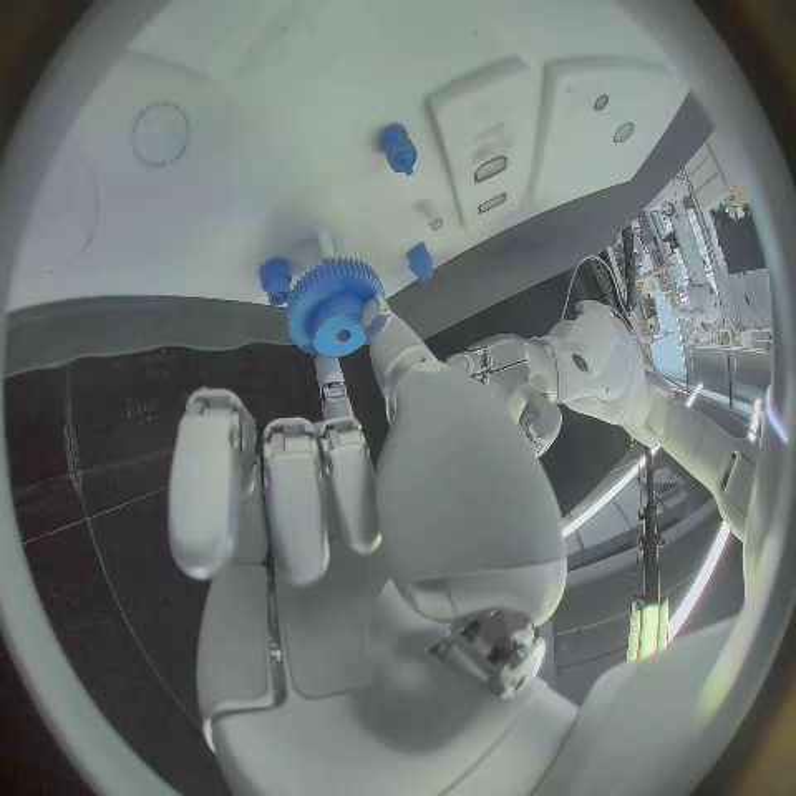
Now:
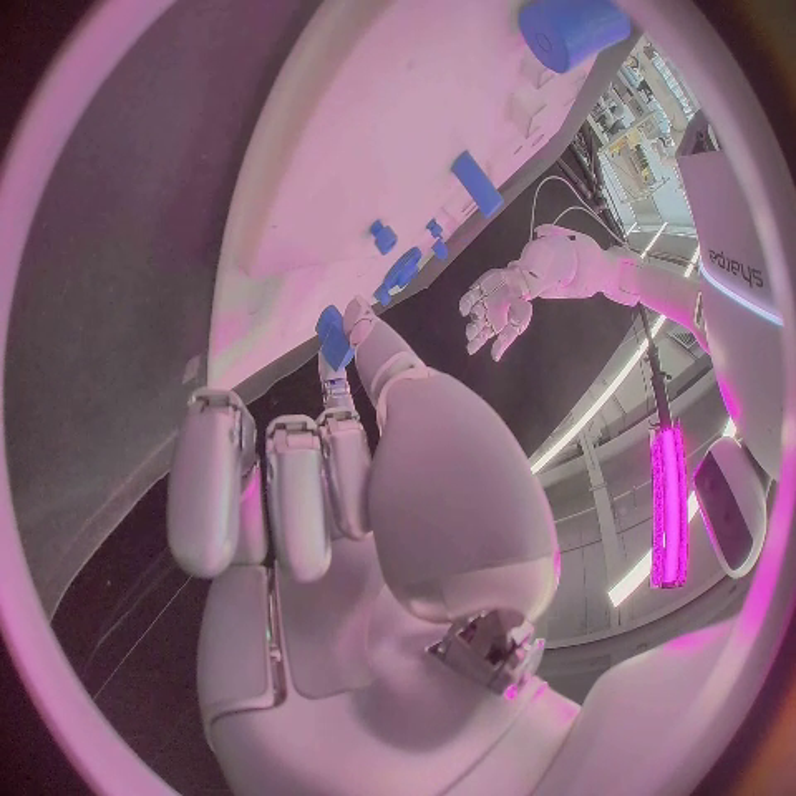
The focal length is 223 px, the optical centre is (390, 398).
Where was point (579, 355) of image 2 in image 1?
[556, 486]
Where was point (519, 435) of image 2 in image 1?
hidden
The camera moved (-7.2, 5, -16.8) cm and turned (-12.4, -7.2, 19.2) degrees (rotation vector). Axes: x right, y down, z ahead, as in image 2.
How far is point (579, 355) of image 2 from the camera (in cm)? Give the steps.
Same point in image 1: (556, 486)
Lens distortion: too large to triangulate
Estimated depth ≈ 104.9 cm
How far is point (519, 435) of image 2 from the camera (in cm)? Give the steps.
Same point in image 1: hidden, so can't triangulate
Estimated depth ≈ 117.7 cm
